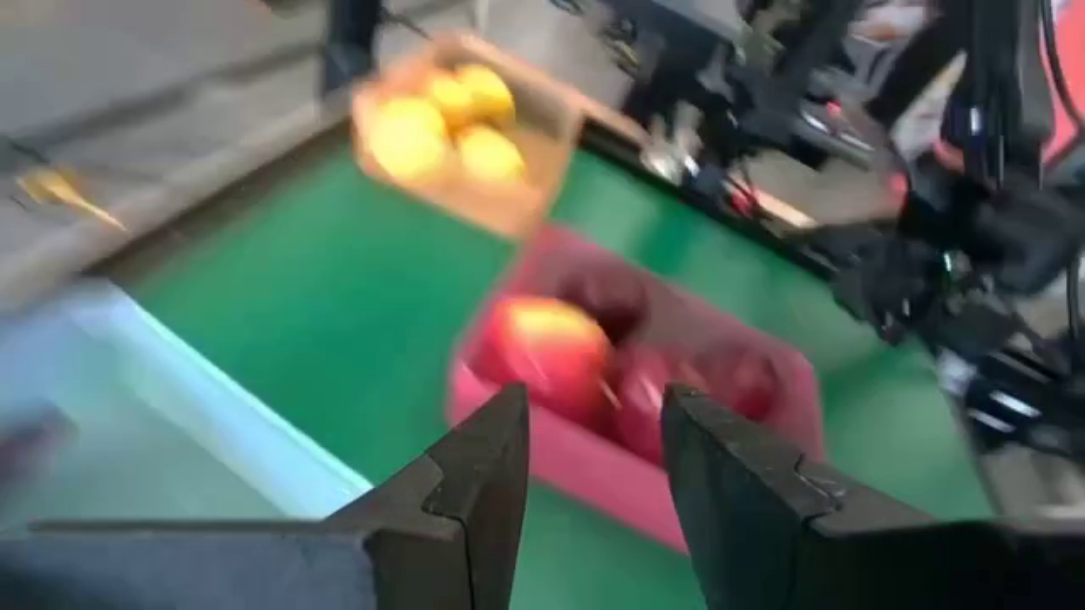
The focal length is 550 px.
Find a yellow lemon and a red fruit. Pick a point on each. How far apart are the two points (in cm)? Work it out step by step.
Yellow lemon: pixel (492, 95), depth ~ 63.6 cm
Red fruit: pixel (545, 349), depth ~ 34.5 cm
Gap across the image ~ 28.1 cm
Depth gap = 63.6 - 34.5 = 29.1 cm
Straight-line distance = sqrt(gap across the image**2 + depth gap**2) = sqrt(28.1**2 + 29.1**2) = 40.5 cm
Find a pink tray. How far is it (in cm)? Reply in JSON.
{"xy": [582, 463], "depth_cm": 32.3}
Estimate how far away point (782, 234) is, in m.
0.748
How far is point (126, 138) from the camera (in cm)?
168.7
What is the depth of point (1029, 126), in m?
0.410
